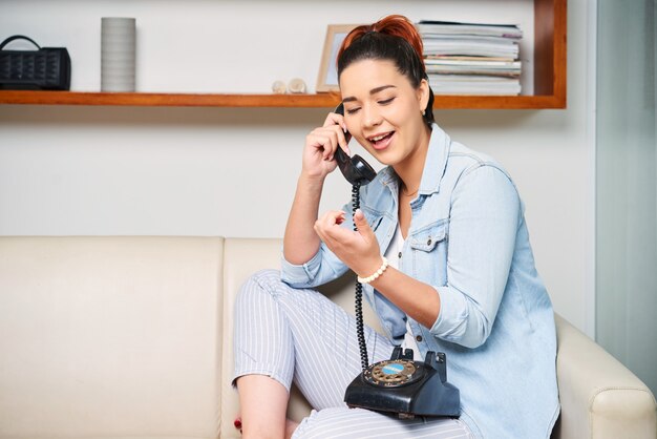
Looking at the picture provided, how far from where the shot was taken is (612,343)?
2.49 m

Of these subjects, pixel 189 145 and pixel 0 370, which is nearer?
pixel 0 370

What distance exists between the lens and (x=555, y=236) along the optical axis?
2.64 meters

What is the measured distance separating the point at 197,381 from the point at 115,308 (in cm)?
27

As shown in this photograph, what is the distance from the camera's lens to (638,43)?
2197 millimetres

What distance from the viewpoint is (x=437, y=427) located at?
1628mm

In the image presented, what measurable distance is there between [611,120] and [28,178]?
1701mm

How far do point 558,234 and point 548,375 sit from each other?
3.23ft

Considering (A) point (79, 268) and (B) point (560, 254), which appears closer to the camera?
(A) point (79, 268)

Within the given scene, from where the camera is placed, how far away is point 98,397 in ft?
6.86

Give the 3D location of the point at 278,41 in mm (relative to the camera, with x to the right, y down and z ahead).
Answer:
(-146, -521, 2537)

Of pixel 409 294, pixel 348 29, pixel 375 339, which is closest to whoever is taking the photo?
pixel 409 294

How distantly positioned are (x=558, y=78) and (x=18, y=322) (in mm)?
1534

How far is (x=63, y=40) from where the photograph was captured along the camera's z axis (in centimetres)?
250

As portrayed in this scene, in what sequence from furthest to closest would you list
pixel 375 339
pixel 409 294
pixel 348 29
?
pixel 348 29 > pixel 375 339 > pixel 409 294

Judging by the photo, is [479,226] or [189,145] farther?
[189,145]

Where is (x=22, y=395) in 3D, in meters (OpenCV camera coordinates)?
(-0.74, 0.42, 2.09)

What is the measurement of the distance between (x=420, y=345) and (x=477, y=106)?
0.77 metres

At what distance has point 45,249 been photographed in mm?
2188

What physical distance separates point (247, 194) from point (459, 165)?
38.5 inches

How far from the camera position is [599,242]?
2604mm

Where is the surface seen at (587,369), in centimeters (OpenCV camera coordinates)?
(49, 28, 165)

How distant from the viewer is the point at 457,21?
2.57 metres
